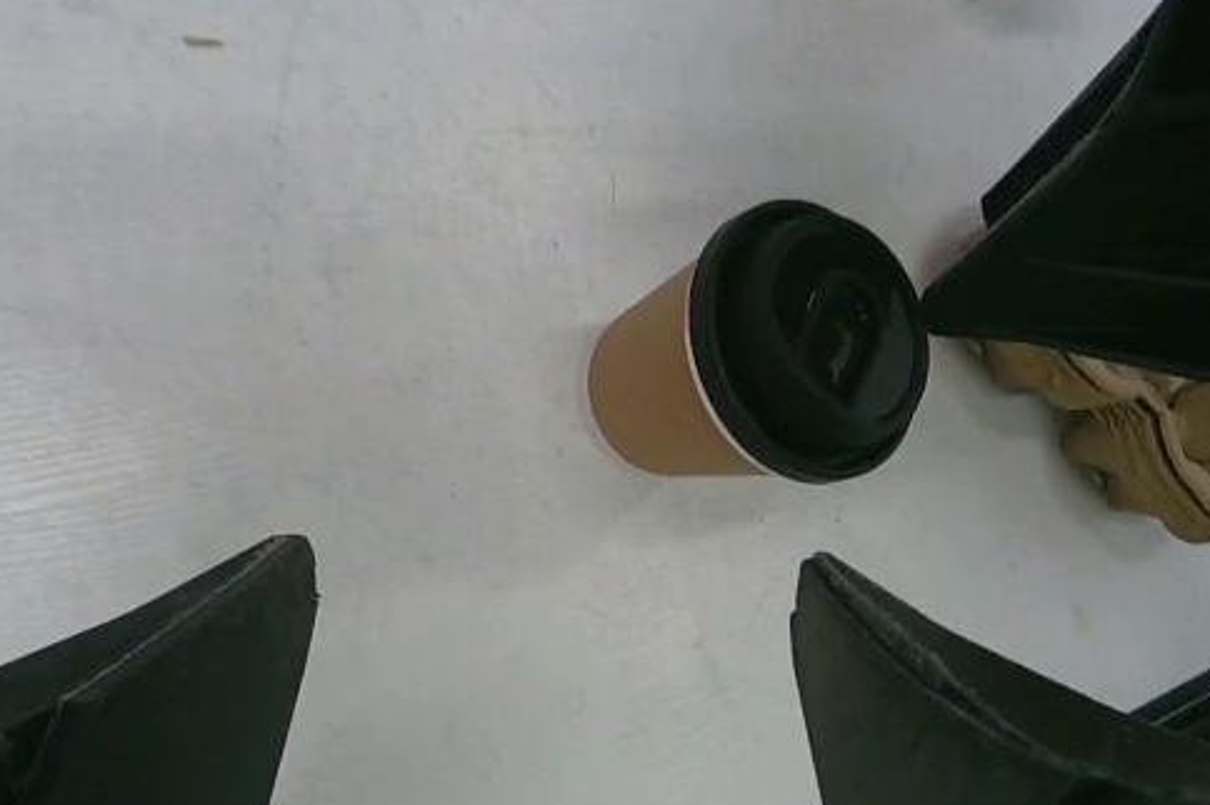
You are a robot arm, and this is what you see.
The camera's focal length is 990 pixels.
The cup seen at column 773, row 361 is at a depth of 27.6 centimetres.
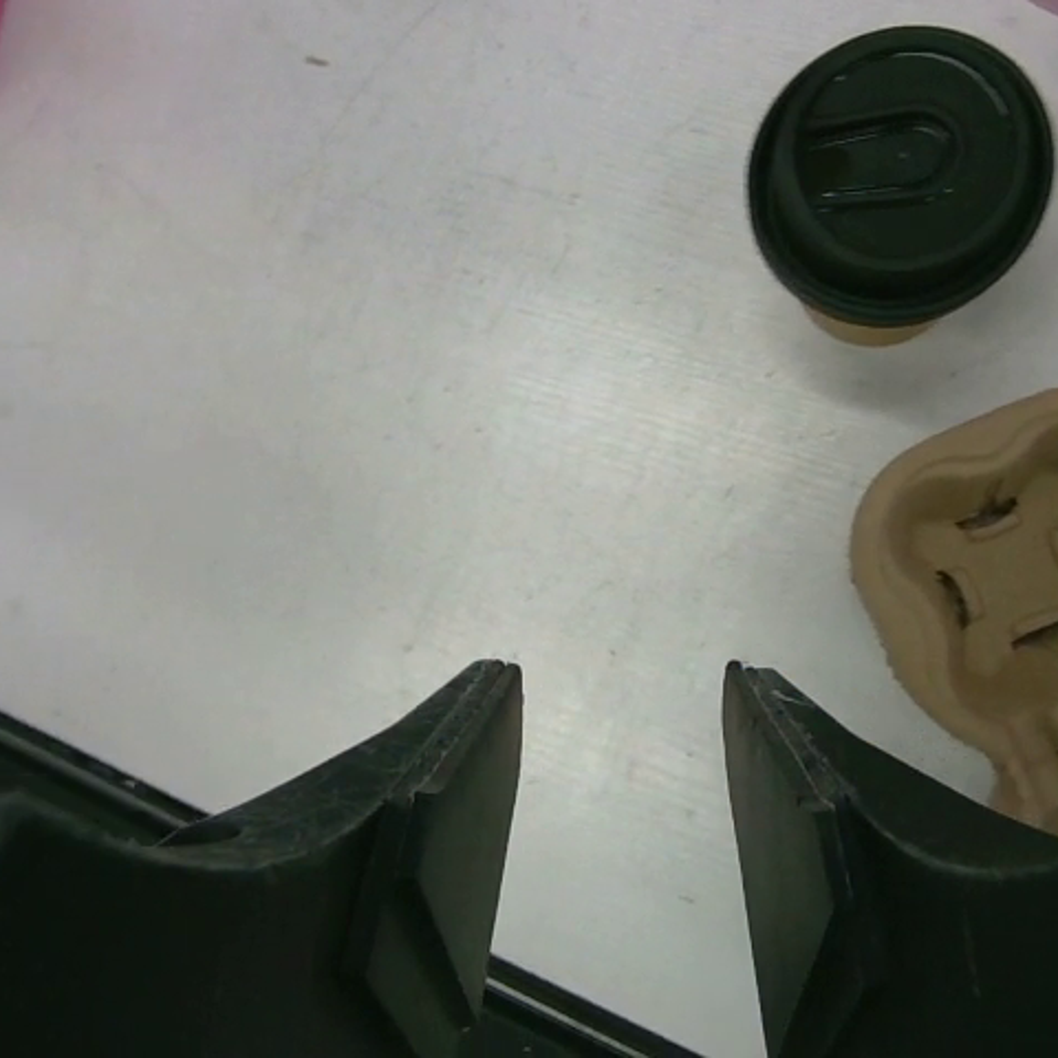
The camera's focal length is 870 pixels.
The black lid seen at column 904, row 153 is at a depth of 24.7 centimetres.
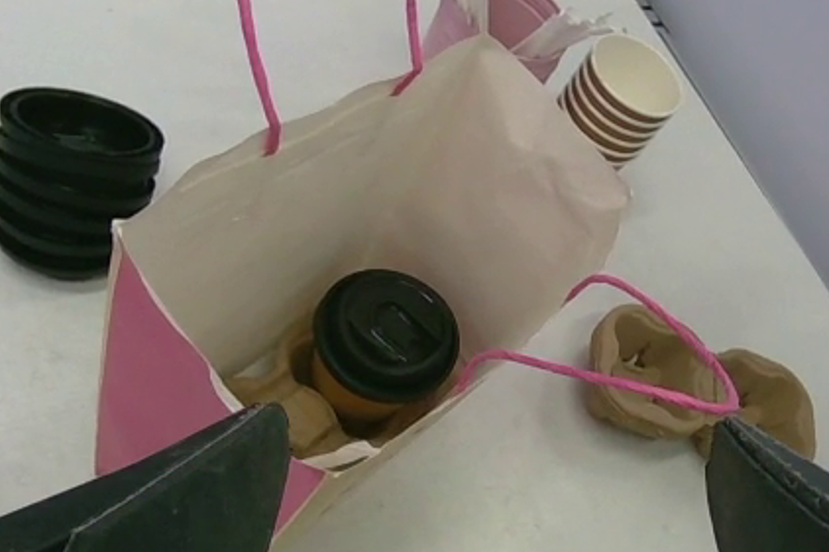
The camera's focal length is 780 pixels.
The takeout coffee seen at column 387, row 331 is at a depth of 45.9 centimetres.
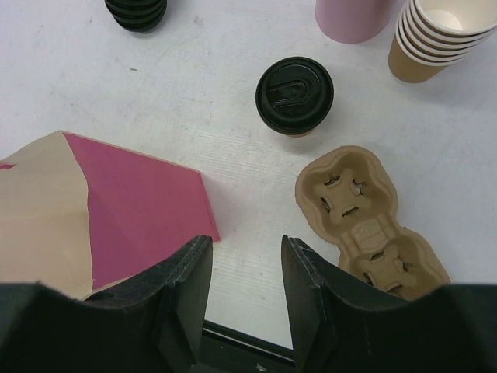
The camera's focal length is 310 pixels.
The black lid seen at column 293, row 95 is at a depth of 33.9 centimetres.
